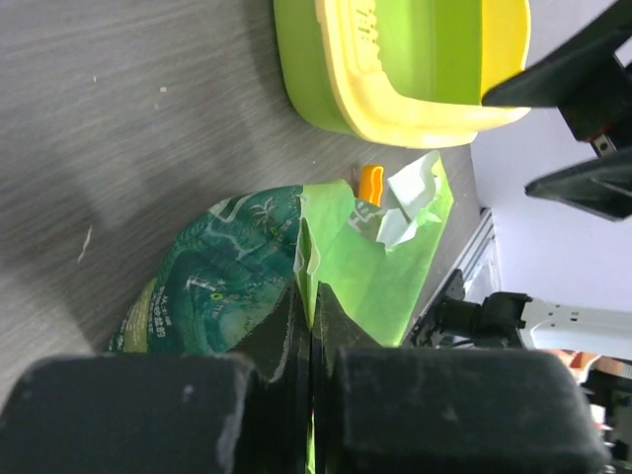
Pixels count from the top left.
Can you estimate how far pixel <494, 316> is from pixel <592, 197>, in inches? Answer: 14.9 inches
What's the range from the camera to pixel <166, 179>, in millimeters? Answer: 300 millimeters
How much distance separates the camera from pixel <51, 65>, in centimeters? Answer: 23.9 centimeters
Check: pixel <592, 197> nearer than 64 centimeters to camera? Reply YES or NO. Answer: YES
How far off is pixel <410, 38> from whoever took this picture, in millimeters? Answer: 549 millimeters
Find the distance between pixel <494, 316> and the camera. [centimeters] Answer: 60.1 centimeters
